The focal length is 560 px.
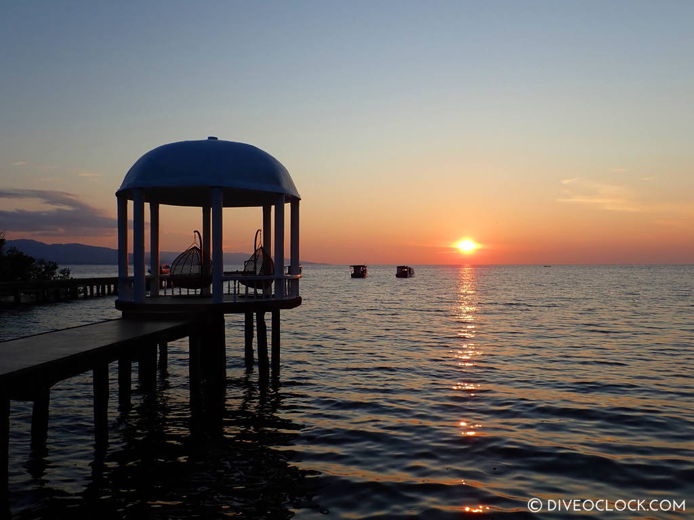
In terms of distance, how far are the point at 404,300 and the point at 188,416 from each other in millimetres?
47514

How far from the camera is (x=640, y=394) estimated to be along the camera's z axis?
52.1 feet

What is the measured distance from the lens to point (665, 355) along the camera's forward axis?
22.9 metres

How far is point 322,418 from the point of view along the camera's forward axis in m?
13.6

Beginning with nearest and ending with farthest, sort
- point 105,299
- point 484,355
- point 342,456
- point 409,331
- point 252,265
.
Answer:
point 342,456, point 252,265, point 484,355, point 409,331, point 105,299

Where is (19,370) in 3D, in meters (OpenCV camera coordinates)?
(-4.77, 1.62, 8.16)

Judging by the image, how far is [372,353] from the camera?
2384 cm

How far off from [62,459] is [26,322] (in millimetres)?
26402

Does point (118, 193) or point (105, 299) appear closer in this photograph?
point (118, 193)

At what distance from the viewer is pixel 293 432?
12.5 m

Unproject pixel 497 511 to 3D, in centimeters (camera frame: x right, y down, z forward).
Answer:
(224, 375, 832)

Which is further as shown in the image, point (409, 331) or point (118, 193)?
point (409, 331)

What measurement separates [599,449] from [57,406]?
42.7 feet

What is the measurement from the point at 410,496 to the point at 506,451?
2936 millimetres

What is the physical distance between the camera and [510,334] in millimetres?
30672

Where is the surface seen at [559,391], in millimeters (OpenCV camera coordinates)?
(6221, 3839, 16359)

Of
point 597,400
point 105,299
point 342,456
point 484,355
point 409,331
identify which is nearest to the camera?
point 342,456

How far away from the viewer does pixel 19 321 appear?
33.3 metres

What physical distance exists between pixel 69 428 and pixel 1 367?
4.76 m

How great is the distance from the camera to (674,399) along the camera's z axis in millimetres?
15188

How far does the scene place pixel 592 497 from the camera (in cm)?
893

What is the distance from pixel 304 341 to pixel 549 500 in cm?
1932

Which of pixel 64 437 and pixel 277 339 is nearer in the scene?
pixel 64 437
